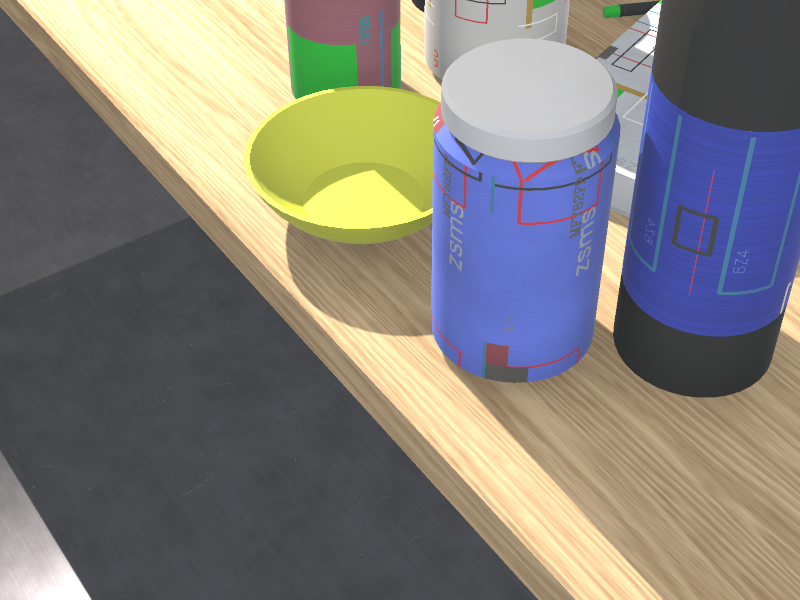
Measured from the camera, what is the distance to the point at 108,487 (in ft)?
4.775

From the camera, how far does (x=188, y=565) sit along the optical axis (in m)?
1.377

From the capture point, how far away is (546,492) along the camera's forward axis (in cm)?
55.1

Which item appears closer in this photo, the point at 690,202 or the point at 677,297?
the point at 690,202

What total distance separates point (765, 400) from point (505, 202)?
0.167 meters

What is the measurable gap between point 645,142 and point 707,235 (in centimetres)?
4.6

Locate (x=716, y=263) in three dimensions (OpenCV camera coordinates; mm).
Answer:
(132, -15, 534)

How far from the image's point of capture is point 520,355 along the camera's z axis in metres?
0.577

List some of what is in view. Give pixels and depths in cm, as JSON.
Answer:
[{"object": "jar", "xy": [521, 207], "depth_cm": 51.9}]

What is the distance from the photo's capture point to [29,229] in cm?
178.7

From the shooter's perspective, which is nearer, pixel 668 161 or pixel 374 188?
pixel 668 161

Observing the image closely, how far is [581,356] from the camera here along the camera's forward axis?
60.0 centimetres

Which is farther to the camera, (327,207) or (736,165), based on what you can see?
(327,207)

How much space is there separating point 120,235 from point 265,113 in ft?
3.492

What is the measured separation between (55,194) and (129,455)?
0.518 m

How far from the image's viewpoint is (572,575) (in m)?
0.520

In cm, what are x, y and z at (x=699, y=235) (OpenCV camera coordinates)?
(12.3, -2.7, 52.7)

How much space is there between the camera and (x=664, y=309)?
1.848 feet
